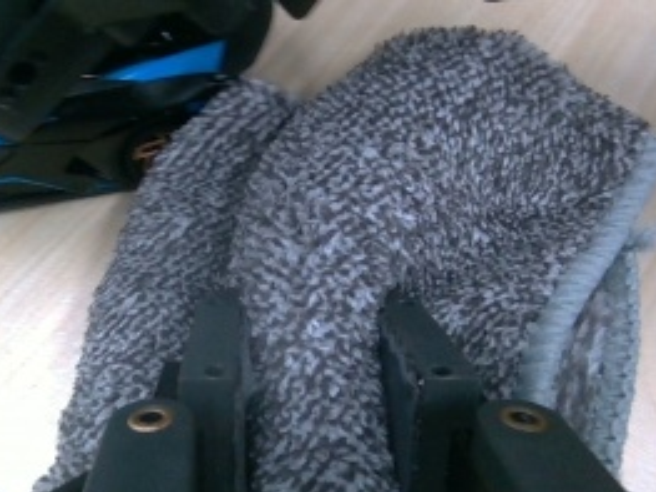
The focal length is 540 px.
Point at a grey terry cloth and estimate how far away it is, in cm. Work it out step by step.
Pixel: (450, 181)
Edges: (122, 235), (632, 394)
Size in the image = √((632 - 122)² + (394 - 235)²) = 534 px
Real size ≈ 9.2 cm
Distance = focal length · real size / size in the image = 540 · 9.2 / 534 = 9.3 cm
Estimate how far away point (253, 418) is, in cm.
7.4
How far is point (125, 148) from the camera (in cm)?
12.9
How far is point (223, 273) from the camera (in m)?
0.091
